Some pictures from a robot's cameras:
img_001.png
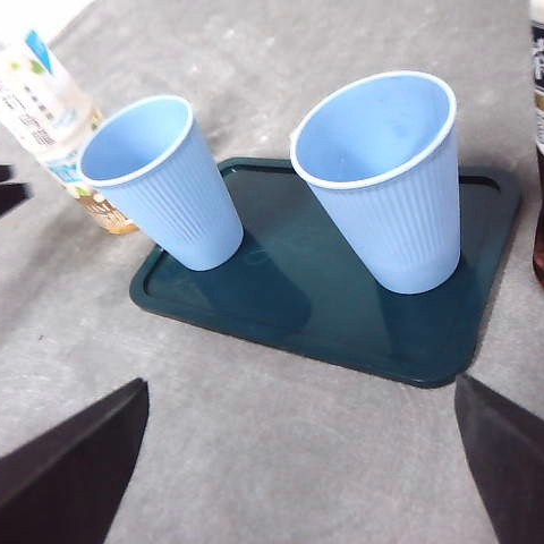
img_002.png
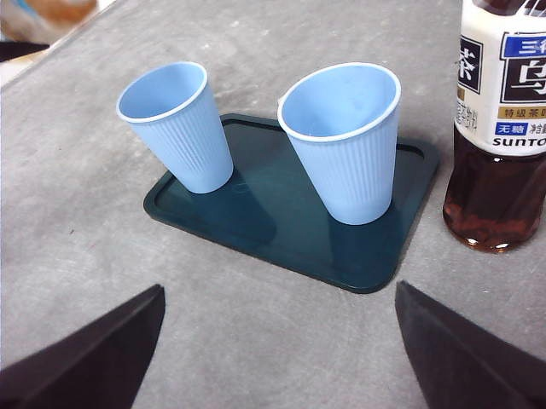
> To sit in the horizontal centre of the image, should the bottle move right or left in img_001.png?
right
